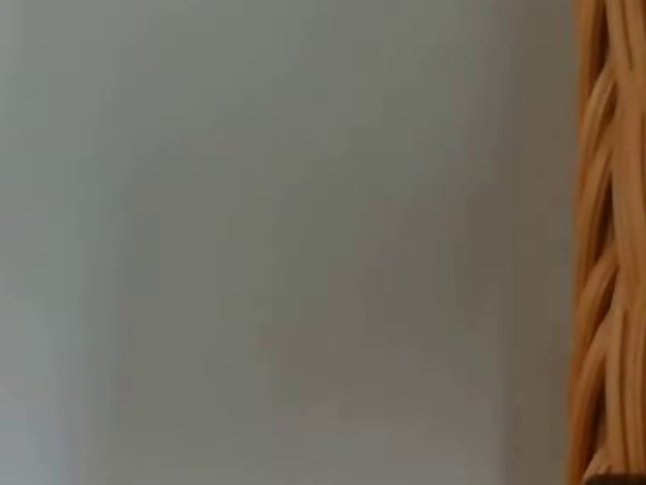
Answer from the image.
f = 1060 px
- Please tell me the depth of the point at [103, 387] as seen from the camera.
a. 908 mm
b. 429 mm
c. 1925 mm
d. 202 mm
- d
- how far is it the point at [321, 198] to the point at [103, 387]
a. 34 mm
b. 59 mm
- b
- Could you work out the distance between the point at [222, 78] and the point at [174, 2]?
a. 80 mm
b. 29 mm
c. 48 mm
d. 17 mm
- d
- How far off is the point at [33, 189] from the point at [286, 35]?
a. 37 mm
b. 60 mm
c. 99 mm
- b
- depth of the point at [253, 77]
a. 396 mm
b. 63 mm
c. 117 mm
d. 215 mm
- d
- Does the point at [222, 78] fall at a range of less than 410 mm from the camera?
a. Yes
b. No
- a
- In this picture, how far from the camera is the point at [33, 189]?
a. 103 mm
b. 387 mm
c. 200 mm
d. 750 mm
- c
